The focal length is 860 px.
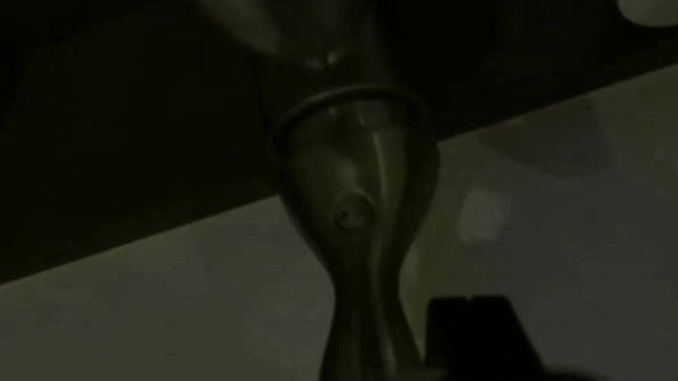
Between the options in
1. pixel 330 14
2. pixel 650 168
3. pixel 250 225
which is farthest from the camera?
pixel 250 225

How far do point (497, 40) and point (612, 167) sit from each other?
0.227ft

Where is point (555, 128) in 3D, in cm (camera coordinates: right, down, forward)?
(8.8, -2.5, 35.7)

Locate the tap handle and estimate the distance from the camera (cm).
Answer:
(373, 303), 21.7 cm

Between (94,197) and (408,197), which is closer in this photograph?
(408,197)

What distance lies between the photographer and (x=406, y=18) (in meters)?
0.366

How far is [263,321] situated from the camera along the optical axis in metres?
0.362

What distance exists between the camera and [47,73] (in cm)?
40.8

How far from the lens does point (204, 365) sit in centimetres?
36.2

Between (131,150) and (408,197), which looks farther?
(131,150)

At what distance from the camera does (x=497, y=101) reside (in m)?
0.361

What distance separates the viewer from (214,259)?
0.376 m

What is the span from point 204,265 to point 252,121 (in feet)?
0.219

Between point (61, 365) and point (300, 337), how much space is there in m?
0.112

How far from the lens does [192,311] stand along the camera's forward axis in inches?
14.60

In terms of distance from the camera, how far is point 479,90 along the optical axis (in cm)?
36.1

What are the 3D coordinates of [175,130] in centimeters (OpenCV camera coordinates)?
(-7.3, -2.6, 38.8)

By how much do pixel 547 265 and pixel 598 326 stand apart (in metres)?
0.031
